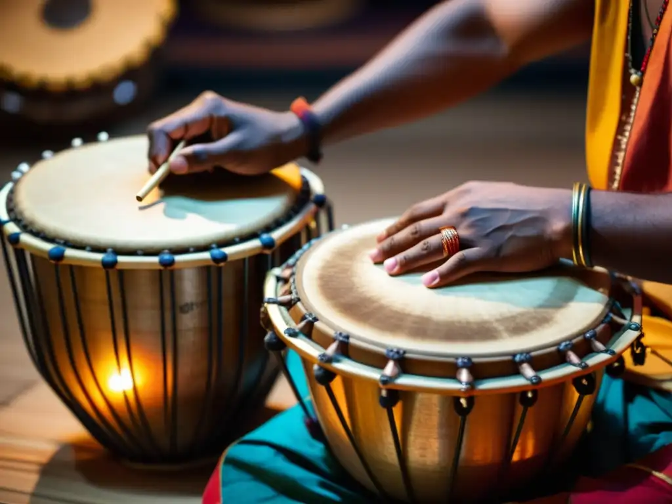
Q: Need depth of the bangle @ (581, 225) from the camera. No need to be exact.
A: 106 centimeters or so.
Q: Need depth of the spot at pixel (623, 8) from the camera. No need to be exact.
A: 116 centimeters or so.
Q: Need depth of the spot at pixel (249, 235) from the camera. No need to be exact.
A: 119 centimeters or so.
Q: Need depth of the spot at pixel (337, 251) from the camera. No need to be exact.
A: 114 centimeters or so.
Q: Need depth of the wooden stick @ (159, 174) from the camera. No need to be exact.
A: 123 centimeters or so.
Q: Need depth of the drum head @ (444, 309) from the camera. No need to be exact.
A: 104 centimeters or so.
